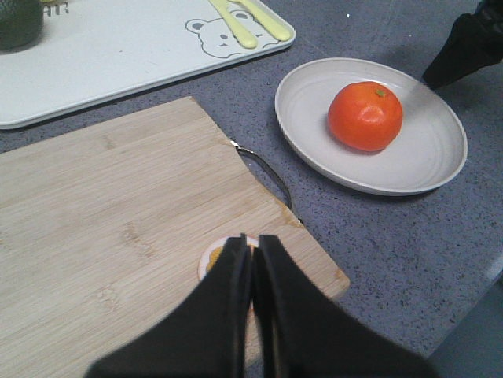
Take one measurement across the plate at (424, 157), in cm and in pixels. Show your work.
Actual size: about 19.4 cm
Opposite edges: (275, 92), (465, 163)
Size in pixels = sqrt((465 - 275)^2 + (163 - 92)^2) = 203 px
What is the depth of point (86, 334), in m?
0.239
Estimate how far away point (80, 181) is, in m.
0.309
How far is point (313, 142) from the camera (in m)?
0.396
